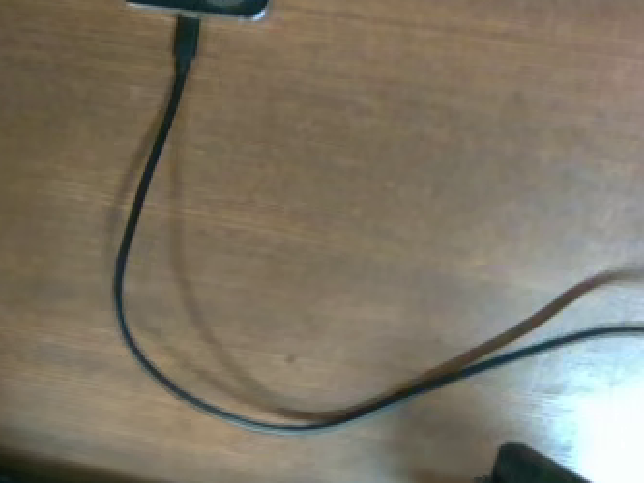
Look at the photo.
Operator: Compute the depth of pixel (159, 393) in camera coordinates. Use centimetres. Tell me briefly.
Robot: Pixel (159, 393) lies at roughly 31.9 cm from the camera.
Operator: distance from camera to pixel (627, 240) in centimetres? Tell me briefly.
Robot: The image puts pixel (627, 240) at a depth of 30.9 cm.
Operator: Depth estimate for pixel (87, 51), please. Use centimetres. Tell me briefly.
Robot: The camera sees pixel (87, 51) at a depth of 29.1 cm.
Operator: Less than 20 cm from the camera: is that where pixel (426, 263) is?
Robot: no
Operator: How far is pixel (635, 346) from me, looking through this camera in centimetres? Answer in a sentence.
Robot: The distance from the camera to pixel (635, 346) comes out to 31.7 cm.
Operator: What's the camera depth reading for pixel (436, 33) in centimetres? Tell me briefly.
Robot: The image puts pixel (436, 33) at a depth of 29.3 cm.
